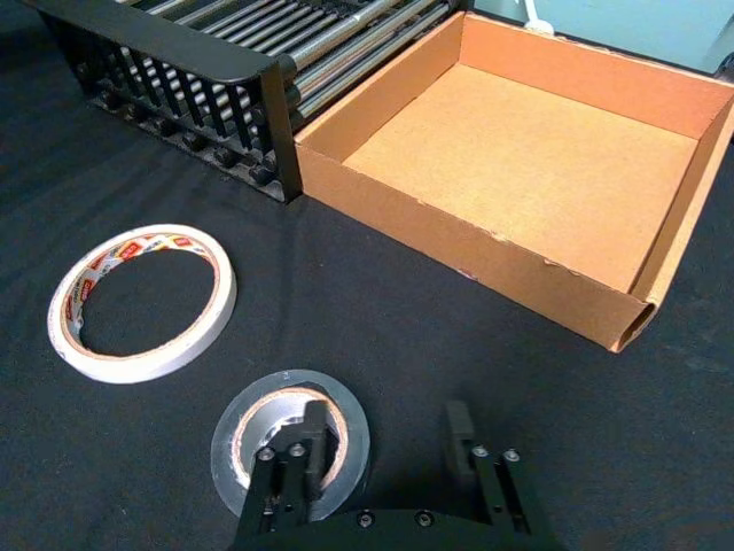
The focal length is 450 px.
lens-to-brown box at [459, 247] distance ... 23 centimetres
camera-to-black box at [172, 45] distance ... 23 centimetres
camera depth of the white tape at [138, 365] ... 21 centimetres
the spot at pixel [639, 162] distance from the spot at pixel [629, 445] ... 19 centimetres
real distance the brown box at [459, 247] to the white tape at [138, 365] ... 16 centimetres
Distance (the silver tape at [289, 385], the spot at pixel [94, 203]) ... 20 centimetres
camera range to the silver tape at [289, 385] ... 19 centimetres
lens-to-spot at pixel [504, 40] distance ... 34 centimetres
